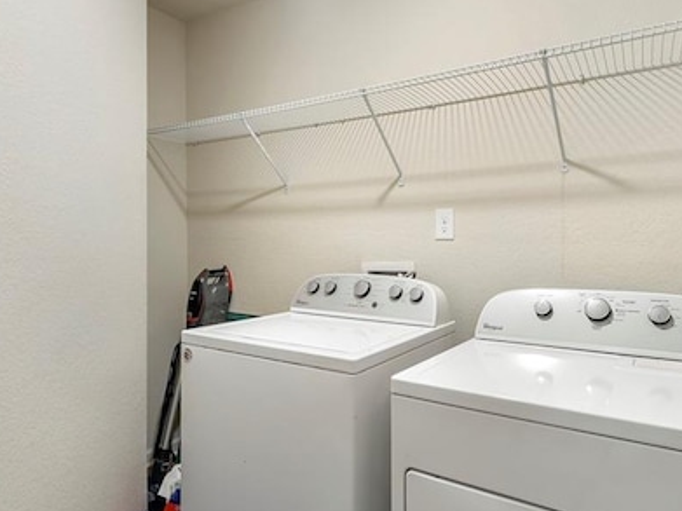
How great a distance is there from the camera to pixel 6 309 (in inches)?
46.1

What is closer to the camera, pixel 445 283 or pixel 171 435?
pixel 445 283

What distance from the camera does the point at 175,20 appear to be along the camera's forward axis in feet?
8.55

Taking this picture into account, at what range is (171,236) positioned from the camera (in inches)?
102

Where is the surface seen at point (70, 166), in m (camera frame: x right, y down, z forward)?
(-0.82, -0.27, 1.43)

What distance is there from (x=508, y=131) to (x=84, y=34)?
147 cm

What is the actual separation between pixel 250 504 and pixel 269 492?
0.10 metres

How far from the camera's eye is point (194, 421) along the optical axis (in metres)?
1.43

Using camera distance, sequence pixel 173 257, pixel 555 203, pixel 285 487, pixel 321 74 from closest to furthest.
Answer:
pixel 285 487
pixel 555 203
pixel 321 74
pixel 173 257

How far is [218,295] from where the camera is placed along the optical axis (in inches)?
91.0

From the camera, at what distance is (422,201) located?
5.85 ft

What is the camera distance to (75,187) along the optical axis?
4.78 ft

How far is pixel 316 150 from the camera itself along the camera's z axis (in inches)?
83.7

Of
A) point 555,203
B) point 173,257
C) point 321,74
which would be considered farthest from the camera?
point 173,257

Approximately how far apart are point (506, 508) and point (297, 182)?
1.69 metres

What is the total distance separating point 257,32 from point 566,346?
6.96ft

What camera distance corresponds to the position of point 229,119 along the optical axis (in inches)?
77.9

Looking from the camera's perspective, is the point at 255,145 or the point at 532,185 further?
the point at 255,145

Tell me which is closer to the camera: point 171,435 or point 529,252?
point 529,252

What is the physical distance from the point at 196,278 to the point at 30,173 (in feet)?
4.16

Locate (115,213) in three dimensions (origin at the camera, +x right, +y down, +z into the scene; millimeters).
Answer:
(-808, -155, 1694)

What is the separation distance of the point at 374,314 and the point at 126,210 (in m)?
1.03

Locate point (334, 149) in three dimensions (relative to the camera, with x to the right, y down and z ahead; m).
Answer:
(-0.02, -0.50, 2.06)
